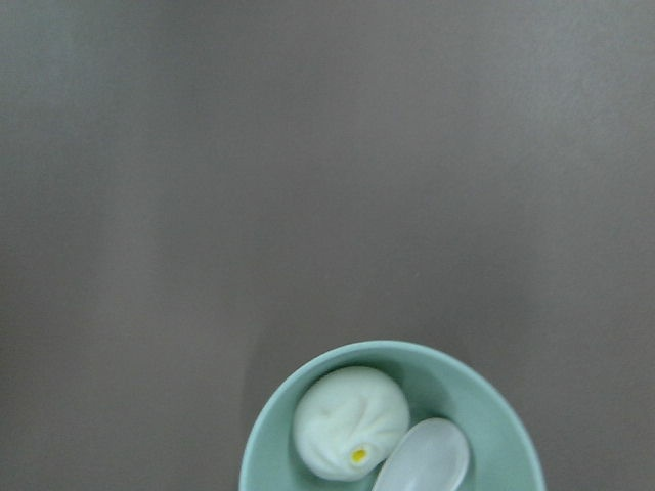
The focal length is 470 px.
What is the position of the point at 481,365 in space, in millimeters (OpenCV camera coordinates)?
(85, 68, 265)

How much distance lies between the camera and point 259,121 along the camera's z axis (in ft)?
1.03

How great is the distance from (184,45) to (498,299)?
270 millimetres

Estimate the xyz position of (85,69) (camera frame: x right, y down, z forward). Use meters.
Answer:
(-0.178, -0.128, 0.346)

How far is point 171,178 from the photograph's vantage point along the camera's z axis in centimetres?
31.8

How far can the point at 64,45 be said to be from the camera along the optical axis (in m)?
0.35

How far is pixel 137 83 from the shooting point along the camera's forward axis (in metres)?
0.34

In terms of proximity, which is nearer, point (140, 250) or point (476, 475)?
point (476, 475)

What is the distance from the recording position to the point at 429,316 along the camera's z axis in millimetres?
274

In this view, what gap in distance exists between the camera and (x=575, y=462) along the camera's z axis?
24.8 cm

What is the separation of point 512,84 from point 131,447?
32.3 centimetres

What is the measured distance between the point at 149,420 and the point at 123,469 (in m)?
0.03

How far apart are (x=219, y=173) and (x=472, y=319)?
183 mm

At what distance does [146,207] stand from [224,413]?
5.67 inches

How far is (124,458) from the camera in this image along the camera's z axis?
29.1 cm

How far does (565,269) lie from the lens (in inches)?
10.45

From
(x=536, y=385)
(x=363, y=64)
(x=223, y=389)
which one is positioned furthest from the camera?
(x=363, y=64)

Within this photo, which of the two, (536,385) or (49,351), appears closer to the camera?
(536,385)

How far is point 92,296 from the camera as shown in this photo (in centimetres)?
31.3

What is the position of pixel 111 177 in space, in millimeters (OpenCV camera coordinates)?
(-150, -46, 326)

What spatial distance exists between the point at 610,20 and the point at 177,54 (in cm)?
28.1

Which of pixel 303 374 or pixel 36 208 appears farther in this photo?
pixel 36 208

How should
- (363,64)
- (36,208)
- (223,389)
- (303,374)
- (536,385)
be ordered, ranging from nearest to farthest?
(303,374) < (536,385) < (223,389) < (363,64) < (36,208)
